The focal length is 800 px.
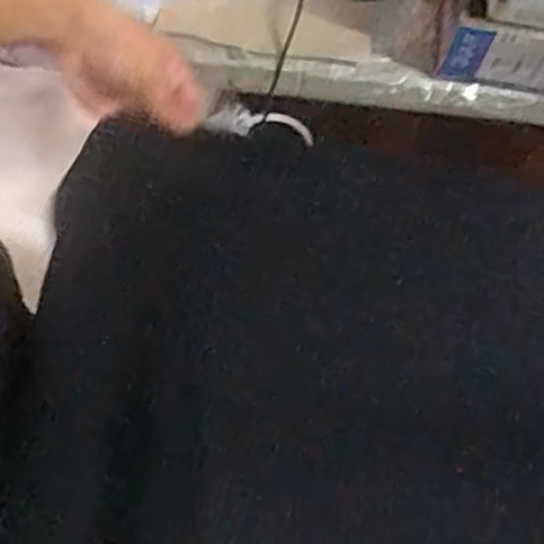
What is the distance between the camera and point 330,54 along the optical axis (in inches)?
26.06

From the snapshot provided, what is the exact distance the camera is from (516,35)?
1.951ft

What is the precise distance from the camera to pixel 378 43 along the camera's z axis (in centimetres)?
67.2

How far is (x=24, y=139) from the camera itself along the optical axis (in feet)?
3.496

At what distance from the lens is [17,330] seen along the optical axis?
0.515 meters

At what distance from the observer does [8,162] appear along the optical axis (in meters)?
1.074

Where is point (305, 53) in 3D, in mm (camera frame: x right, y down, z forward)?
(28, -189, 679)

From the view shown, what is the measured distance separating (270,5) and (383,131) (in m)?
0.158

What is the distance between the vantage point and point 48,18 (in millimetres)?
493

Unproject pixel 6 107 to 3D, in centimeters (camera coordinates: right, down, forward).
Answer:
(-36.6, -22.7, 105.9)

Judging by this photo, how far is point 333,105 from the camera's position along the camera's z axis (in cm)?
72.2

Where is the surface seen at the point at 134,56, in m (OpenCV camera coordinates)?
(-0.099, -0.155, 0.556)

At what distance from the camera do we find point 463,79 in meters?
0.653
